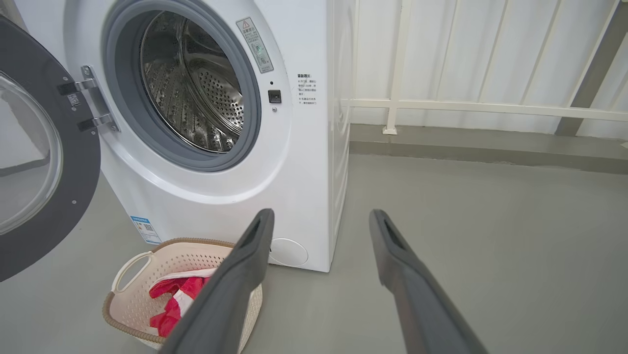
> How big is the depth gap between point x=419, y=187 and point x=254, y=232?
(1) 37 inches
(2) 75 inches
(1) 37 inches
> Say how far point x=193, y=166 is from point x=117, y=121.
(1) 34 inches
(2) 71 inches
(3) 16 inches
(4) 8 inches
(4) 8 inches
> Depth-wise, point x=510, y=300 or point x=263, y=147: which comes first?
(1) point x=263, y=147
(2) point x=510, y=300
(1) point x=263, y=147
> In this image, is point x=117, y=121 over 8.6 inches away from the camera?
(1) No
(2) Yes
(2) Yes
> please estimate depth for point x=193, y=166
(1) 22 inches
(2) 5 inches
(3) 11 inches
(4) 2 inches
(1) 22 inches
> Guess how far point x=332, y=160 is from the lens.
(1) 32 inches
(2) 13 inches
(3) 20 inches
(3) 20 inches
